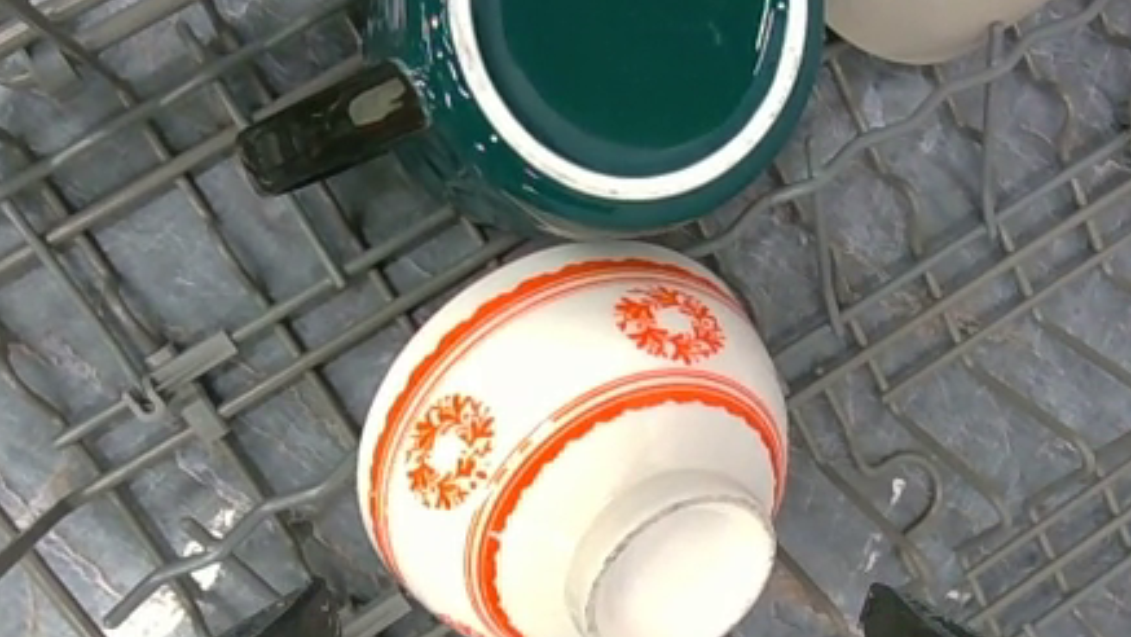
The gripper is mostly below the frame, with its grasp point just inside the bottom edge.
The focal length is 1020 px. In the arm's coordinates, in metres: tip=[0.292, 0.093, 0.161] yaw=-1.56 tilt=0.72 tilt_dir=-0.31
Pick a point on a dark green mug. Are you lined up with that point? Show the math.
Dark green mug: at (617, 16)
Spot straight below the gripper: (516, 510)
Gap right in the picture ≈ 0.018 m
Gap up in the picture ≈ 0.095 m
Picture right, in the arm's axes = (cos(yaw), sin(yaw)) = (cos(-1.56), sin(-1.56)) = (0.011, -1.000)
Picture up, in the arm's axes = (-sin(yaw), cos(yaw)) = (1.000, 0.011)
Move = gap right × picture right + gap up × picture up = 0.018 × (0.011, -1.000) + 0.095 × (1.000, 0.011) = (0.095, -0.017) m
Goal = tip + move = (0.292, 0.093) + (0.095, -0.017) = (0.387, 0.076) m
Length of the move = √(0.095² + (-0.017)²) = 0.097 m
Lined up (within 0.02 m)? 0.097 ≥ 0.02, so no
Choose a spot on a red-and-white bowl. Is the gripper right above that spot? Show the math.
Red-and-white bowl: at (565, 457)
Spot straight below the gripper: (516, 510)
Gap right in the picture ≈ 0.010 m
Gap up in the picture ≈ 0.011 m
Picture right, in the arm's axes = (cos(yaw), sin(yaw)) = (cos(-1.56), sin(-1.56)) = (0.011, -1.000)
Picture up, in the arm's axes = (-sin(yaw), cos(yaw)) = (1.000, 0.011)
Move = gap right × picture right + gap up × picture up = 0.010 × (0.011, -1.000) + 0.011 × (1.000, 0.011) = (0.011, -0.010) m
Goal = tip + move = (0.292, 0.093) + (0.011, -0.010) = (0.303, 0.083) m
Length of the move = √(0.011² + (-0.010)²) = 0.015 m
Lined up (within 0.02 m)? 0.015 < 0.02, so yes
